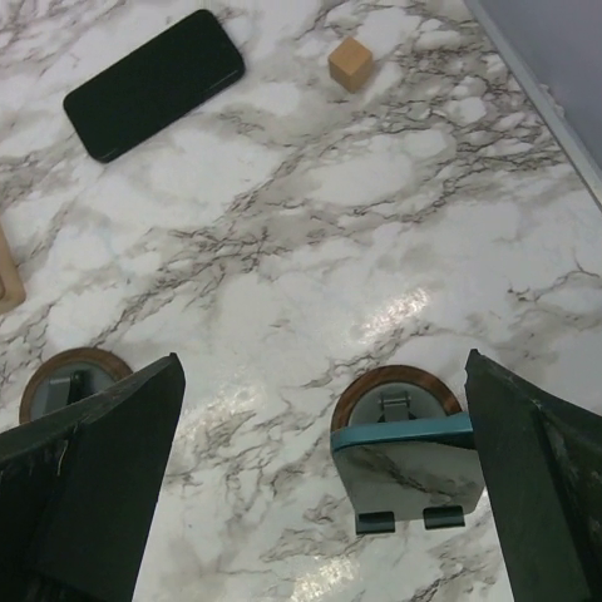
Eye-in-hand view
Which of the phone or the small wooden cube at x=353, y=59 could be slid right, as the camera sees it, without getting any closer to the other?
The small wooden cube.
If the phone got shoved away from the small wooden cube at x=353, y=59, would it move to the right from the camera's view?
No.
